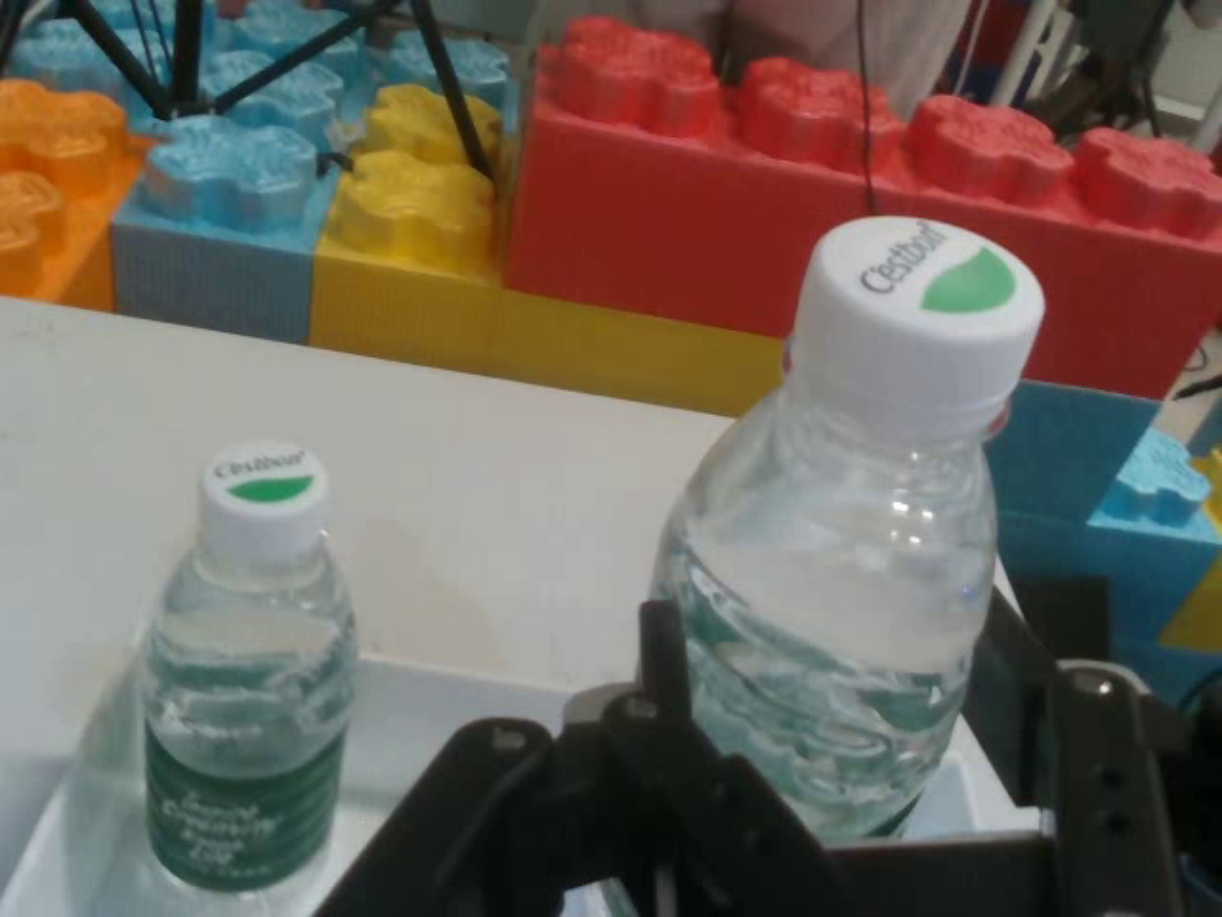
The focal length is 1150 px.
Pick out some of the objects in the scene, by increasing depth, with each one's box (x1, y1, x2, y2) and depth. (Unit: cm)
1. white tray: [0, 661, 1031, 917]; 37.5 cm
2. yellow toy block: [0, 80, 143, 311]; 88.5 cm
3. red toy block: [506, 19, 1222, 397]; 89.4 cm
4. blue toy block: [111, 117, 338, 344]; 92.2 cm
5. yellow toy block: [495, 290, 783, 416]; 97.1 cm
6. black tripod: [0, 0, 493, 178]; 98.2 cm
7. blue toy block: [11, 19, 168, 132]; 98.9 cm
8. blue toy block: [200, 52, 344, 149]; 103.4 cm
9. yellow toy block: [357, 84, 502, 164]; 105.5 cm
10. blue toy block: [987, 380, 1161, 523]; 107.3 cm
11. blue toy block: [1090, 428, 1222, 544]; 115.8 cm
12. blue toy block: [386, 31, 510, 111]; 117.6 cm
13. blue toy block: [999, 514, 1220, 642]; 119.3 cm
14. blue toy block: [1113, 640, 1222, 707]; 129.2 cm

